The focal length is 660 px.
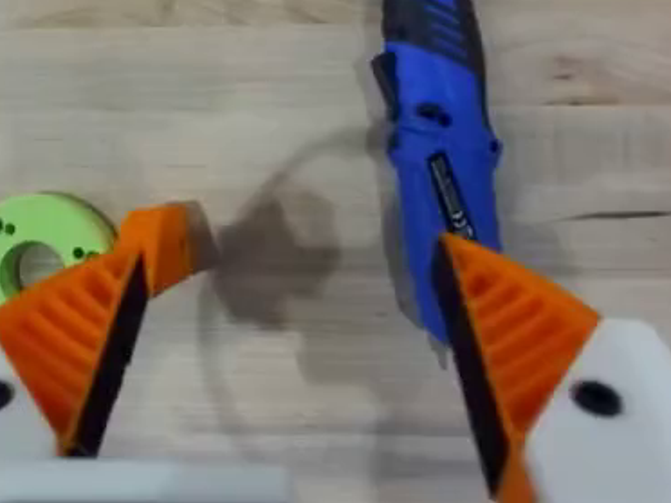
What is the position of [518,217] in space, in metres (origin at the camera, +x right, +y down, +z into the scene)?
(0.097, -0.019, 0.364)

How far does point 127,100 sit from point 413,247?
17.6cm

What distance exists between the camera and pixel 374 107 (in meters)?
0.358

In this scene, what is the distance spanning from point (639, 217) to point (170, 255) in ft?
0.808

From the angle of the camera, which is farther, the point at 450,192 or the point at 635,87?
the point at 635,87

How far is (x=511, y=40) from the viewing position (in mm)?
357

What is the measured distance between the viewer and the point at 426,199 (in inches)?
12.68

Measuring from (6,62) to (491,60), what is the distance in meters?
0.268

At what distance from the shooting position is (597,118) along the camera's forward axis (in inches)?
14.22

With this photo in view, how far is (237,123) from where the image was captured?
357 mm

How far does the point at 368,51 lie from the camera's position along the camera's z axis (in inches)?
13.99

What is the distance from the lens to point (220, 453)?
1.222ft

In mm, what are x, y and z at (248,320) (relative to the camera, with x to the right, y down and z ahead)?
(-49, 38, 366)

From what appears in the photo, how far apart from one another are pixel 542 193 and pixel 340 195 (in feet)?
0.353

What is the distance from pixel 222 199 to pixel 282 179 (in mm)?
35

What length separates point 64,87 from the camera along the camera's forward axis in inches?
13.89

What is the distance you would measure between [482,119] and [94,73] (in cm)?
20.9

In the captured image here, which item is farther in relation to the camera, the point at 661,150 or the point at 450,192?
the point at 661,150

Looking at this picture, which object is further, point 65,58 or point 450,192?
point 65,58

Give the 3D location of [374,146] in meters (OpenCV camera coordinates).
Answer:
(0.020, -0.057, 0.360)

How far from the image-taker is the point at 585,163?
36.3cm
